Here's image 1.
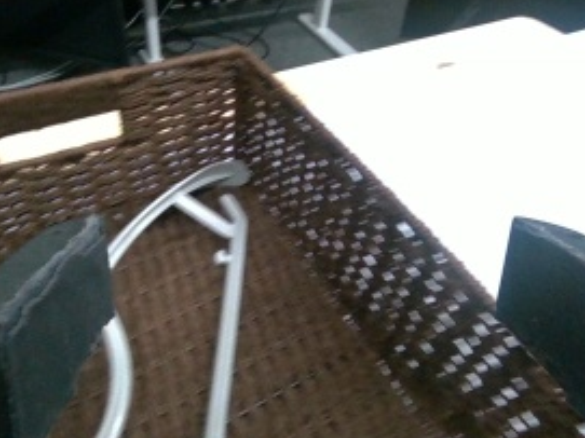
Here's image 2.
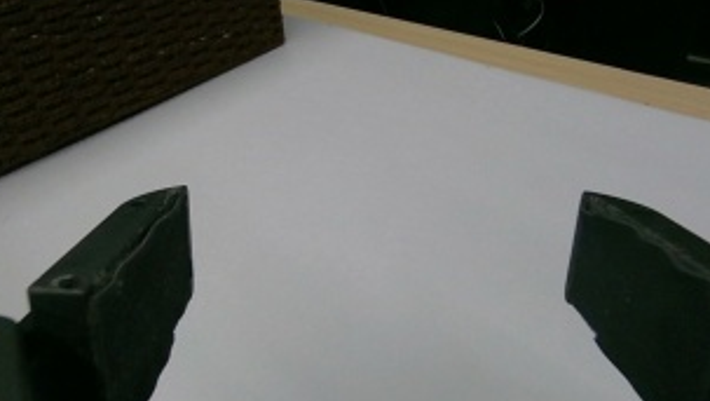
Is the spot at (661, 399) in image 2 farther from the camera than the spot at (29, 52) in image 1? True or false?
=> False.
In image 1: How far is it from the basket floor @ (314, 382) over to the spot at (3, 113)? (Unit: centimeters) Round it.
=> Roughly 25 centimeters.
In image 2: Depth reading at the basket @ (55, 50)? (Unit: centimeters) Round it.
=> Roughly 37 centimeters.
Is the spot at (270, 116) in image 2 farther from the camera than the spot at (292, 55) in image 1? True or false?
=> False.
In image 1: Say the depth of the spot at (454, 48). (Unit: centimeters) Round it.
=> Roughly 65 centimeters.
